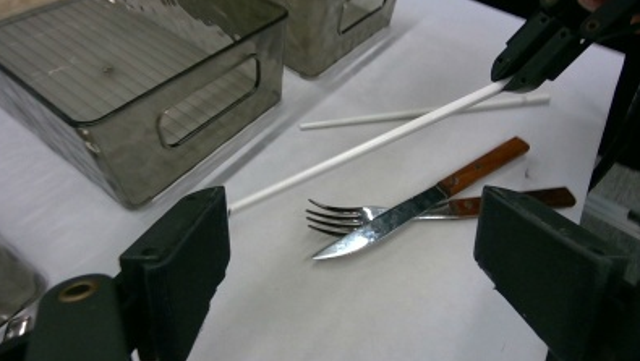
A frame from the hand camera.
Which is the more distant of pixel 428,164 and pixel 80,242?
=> pixel 428,164
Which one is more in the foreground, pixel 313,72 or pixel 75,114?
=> pixel 75,114
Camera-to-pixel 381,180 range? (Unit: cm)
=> approximately 25.8 cm
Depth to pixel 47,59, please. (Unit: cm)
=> approximately 29.5 cm
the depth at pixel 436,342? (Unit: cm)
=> approximately 19.2 cm
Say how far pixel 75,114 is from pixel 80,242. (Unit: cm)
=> approximately 11.1 cm
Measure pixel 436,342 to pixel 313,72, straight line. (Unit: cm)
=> approximately 23.4 cm
